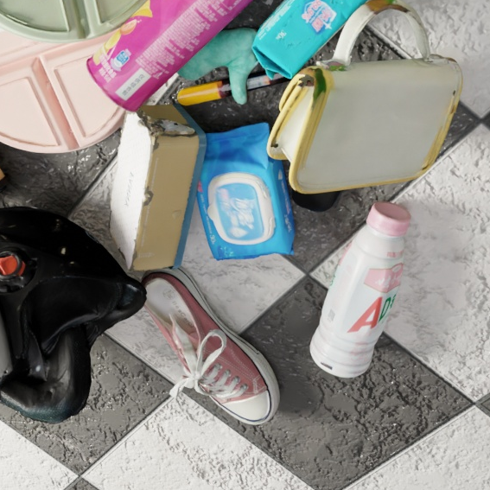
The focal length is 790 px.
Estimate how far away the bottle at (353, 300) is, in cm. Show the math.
Edge pixels: (396, 204), (331, 375)
Actual span ~ 19.4 cm
Span in the image = sqrt((396 - 331)**2 + (375 - 204)**2) = 183 px
Depth = focal length * actual span / span in the image = 790 * 19.4 / 183 = 83.7 cm
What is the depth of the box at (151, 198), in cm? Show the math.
Edge pixels: (170, 104), (136, 271)
Actual span ~ 17.9 cm
Span in the image = sqrt((170 - 136)**2 + (271 - 104)**2) = 170 px
Depth = focal length * actual span / span in the image = 790 * 17.9 / 170 = 83.2 cm
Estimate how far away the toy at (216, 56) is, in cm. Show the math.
Edge pixels: (178, 71), (245, 102)
Actual span ~ 7.3 cm
Span in the image = sqrt((245 - 178)**2 + (102 - 71)**2) = 74 px
Depth = focal length * actual span / span in the image = 790 * 7.3 / 74 = 77.9 cm
